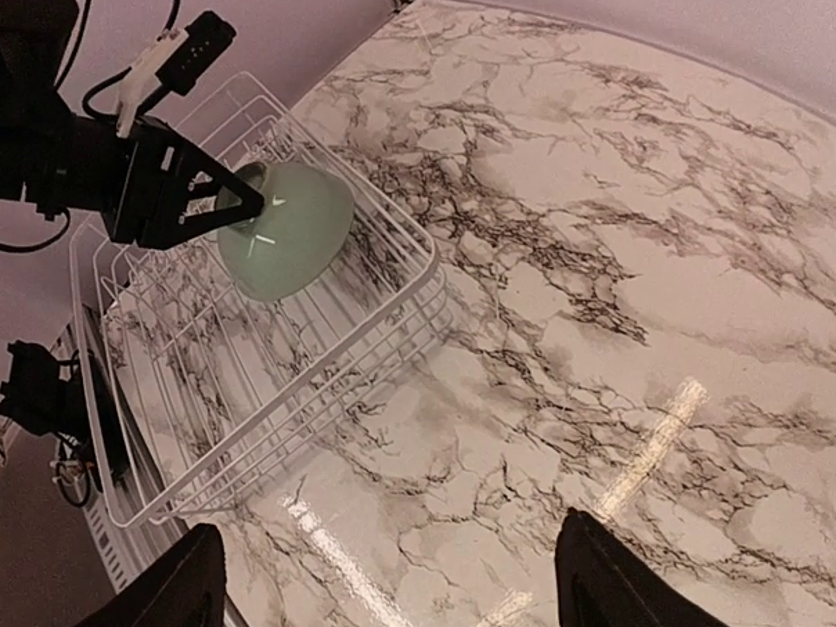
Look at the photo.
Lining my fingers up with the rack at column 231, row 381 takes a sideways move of 147 millimeters to the left.
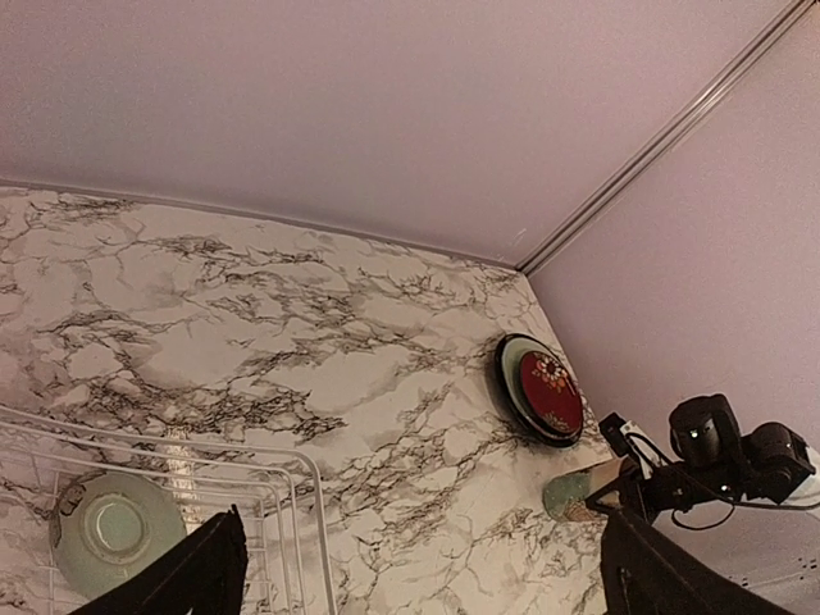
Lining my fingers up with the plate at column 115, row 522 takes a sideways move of 212 millimeters to the left.
